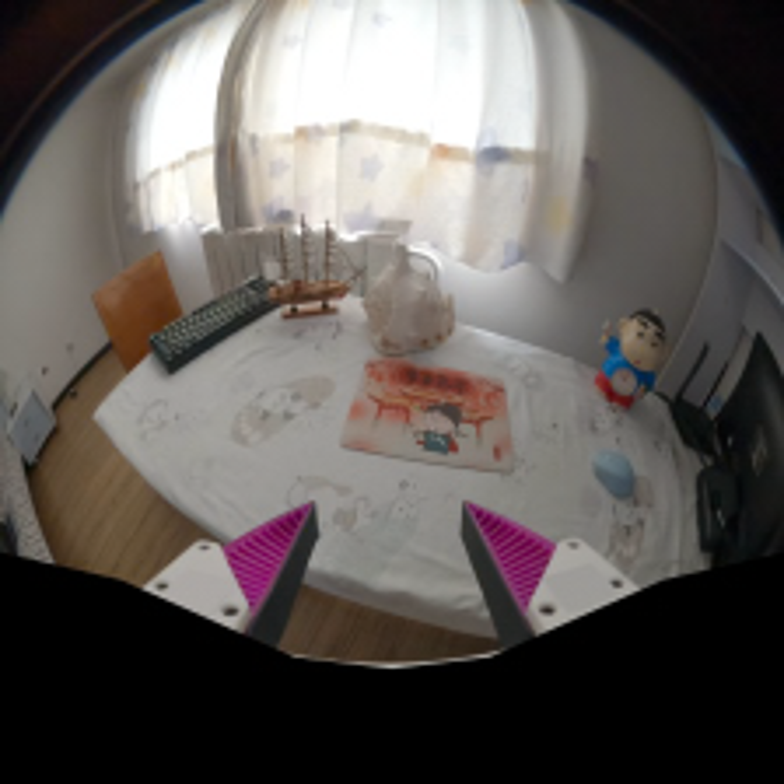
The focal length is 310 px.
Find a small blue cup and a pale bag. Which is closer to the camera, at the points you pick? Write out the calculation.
Small blue cup: at (617, 467), depth ≈ 39.0 cm
Pale bag: at (411, 302), depth ≈ 53.0 cm
Comparison: 39.0 < 53.0
Closer to the camera: small blue cup
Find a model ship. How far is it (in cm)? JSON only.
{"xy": [309, 292], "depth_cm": 61.1}
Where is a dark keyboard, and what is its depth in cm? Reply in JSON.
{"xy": [211, 327], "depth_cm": 55.1}
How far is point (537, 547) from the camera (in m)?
0.10
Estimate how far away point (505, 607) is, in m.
0.07
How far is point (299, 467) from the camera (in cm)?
40.2
